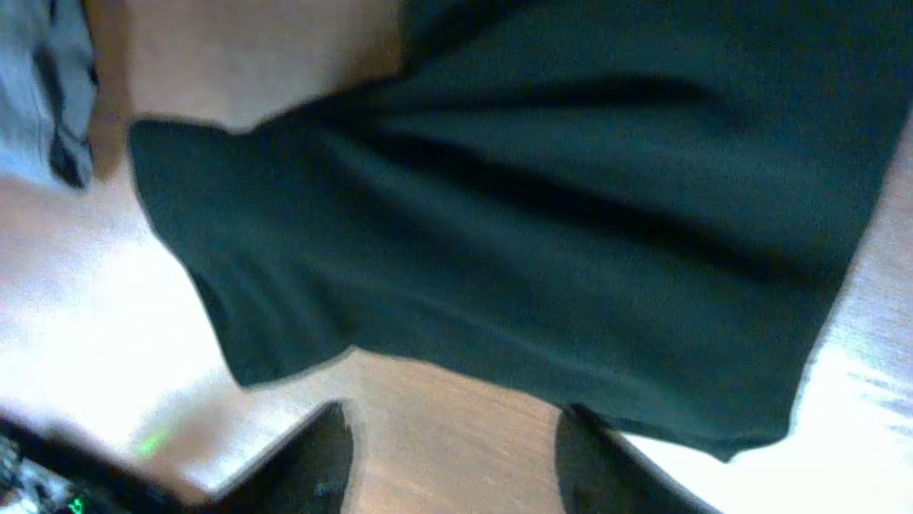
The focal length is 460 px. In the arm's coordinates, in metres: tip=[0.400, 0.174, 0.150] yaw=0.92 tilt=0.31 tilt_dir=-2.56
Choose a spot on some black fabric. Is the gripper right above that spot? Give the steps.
Black fabric: at (557, 216)
Spot straight below the gripper: (533, 247)
Error right in the picture ≈ 0.010 m
Error up in the picture ≈ 0.012 m
Picture right, in the arm's axes = (cos(yaw), sin(yaw)) = (cos(0.92), sin(0.92)) = (0.606, 0.796)
Picture up, in the arm's axes = (-sin(yaw), cos(yaw)) = (-0.796, 0.606)
Move = error right × picture right + error up × picture up = 0.010 × (0.606, 0.796) + 0.012 × (-0.796, 0.606) = (-0.003, 0.015) m
Target = tip + move = (0.400, 0.174) + (-0.003, 0.015) = (0.397, 0.189) m
Distance to move = √((-0.003)² + 0.015²) = 0.015 m
Lined up (within 0.02 m)? 0.015 < 0.02, so yes
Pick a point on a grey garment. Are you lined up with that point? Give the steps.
Grey garment: at (46, 43)
Spot straight below the gripper: (533, 247)
Error right in the picture ≈ -0.276 m
Error up in the picture ≈ 0.092 m
Picture right, in the arm's axes = (cos(yaw), sin(yaw)) = (cos(0.92), sin(0.92)) = (0.606, 0.796)
Picture up, in the arm's axes = (-sin(yaw), cos(yaw)) = (-0.796, 0.606)
Move = error right × picture right + error up × picture up = -0.276 × (0.606, 0.796) + 0.092 × (-0.796, 0.606) = (-0.240, -0.164) m
Target = tip + move = (0.400, 0.174) + (-0.240, -0.164) = (0.160, 0.010) m
Distance to move = √((-0.240)² + (-0.164)²) = 0.291 m
Lined up (within 0.02 m)? 0.291 ≥ 0.02, so no
